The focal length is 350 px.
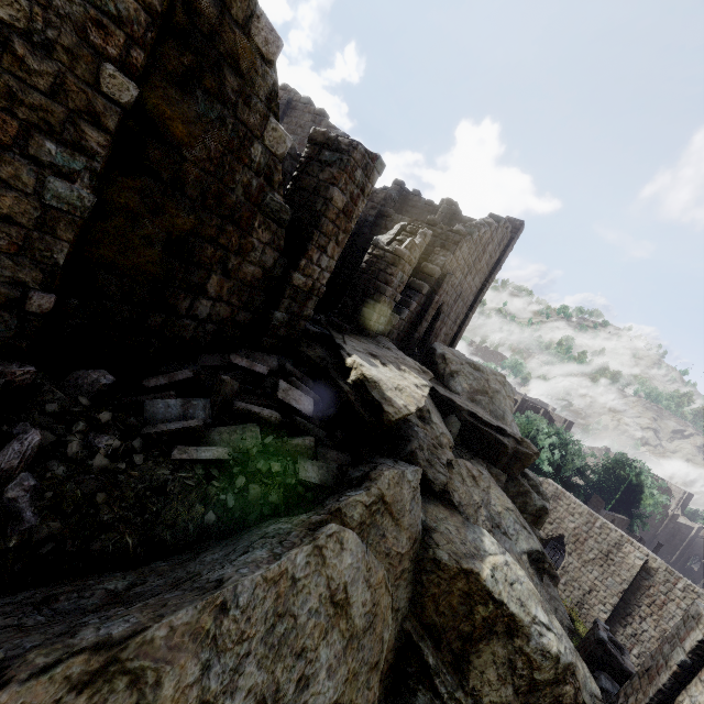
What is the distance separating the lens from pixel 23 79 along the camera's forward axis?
3.33 m

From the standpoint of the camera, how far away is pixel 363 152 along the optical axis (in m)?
7.69

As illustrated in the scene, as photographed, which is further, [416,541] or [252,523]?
[416,541]

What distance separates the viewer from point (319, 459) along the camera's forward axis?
21.6ft

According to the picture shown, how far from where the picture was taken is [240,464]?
5453mm

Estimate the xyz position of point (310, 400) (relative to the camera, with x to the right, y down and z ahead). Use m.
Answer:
(-0.86, 1.02, 7.33)

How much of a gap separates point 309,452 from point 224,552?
8.08 ft

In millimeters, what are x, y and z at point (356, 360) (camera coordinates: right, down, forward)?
(120, 199, 8500)

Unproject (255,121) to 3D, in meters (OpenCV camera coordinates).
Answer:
(-1.56, -3.75, 5.72)

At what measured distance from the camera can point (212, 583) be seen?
311 cm

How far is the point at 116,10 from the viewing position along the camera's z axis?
3.60 m

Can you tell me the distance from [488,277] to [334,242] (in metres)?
19.1

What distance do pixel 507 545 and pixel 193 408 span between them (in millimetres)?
8082

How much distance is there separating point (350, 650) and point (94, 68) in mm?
6966

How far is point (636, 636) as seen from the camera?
21.9m

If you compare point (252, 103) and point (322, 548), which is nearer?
point (322, 548)

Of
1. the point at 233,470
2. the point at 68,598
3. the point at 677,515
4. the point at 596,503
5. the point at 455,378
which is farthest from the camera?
the point at 677,515

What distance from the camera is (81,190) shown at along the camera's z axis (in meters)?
4.06

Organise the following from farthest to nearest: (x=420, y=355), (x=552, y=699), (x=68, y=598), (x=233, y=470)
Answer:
(x=420, y=355), (x=552, y=699), (x=233, y=470), (x=68, y=598)

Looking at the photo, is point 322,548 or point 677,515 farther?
point 677,515

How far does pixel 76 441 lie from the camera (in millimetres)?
4117

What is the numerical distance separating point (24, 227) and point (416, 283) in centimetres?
1362

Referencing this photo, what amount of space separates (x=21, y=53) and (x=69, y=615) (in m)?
4.95
